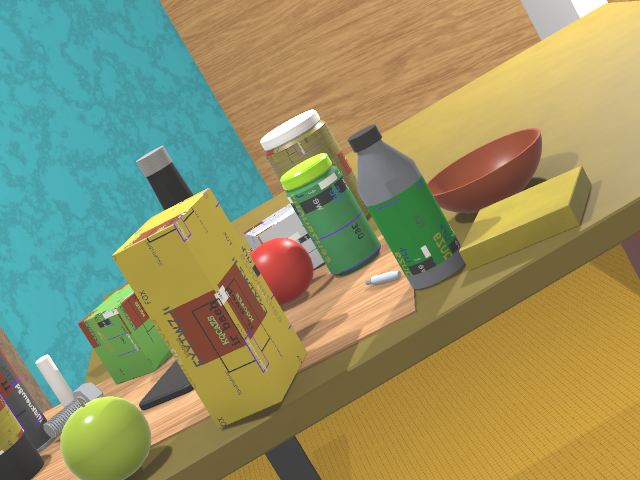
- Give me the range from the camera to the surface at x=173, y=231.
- 104 centimeters.
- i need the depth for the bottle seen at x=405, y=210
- 114 centimeters.
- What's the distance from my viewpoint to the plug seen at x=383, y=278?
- 124 centimeters.
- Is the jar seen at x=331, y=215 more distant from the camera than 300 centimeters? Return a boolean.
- False
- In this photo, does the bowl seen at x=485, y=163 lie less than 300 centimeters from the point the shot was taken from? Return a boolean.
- True
